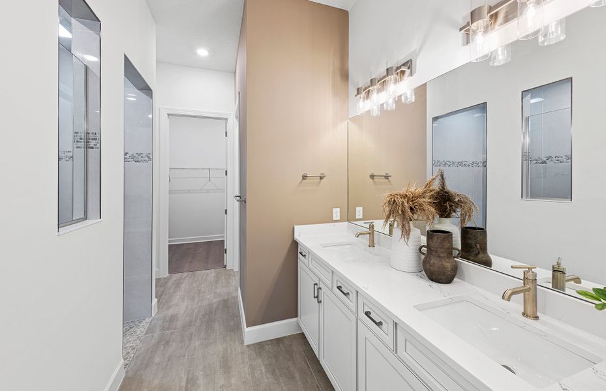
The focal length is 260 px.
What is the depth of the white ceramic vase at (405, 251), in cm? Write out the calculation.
Edges: (412, 225), (412, 272)
Actual size: about 26.2 cm
Size in the image = 272 - 225 = 47 px
Depth = focal length * actual size / size in the image = 260 * 26.2 / 47 = 144.9 cm
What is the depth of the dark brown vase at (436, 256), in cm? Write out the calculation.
Edges: (439, 229), (439, 283)
Actual size: about 26.0 cm
Size in the image = 283 - 229 = 54 px
Depth = focal length * actual size / size in the image = 260 * 26.0 / 54 = 125.2 cm
